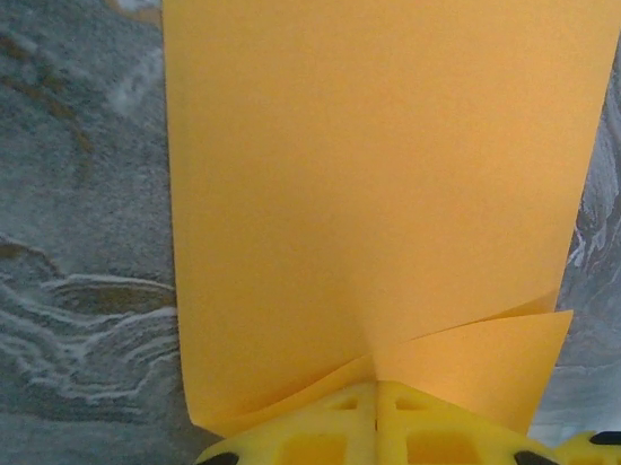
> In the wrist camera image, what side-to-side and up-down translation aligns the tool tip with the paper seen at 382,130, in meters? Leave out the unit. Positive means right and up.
(+0.001, +0.056)
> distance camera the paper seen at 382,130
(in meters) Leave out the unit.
0.077
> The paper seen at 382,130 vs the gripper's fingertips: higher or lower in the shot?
higher
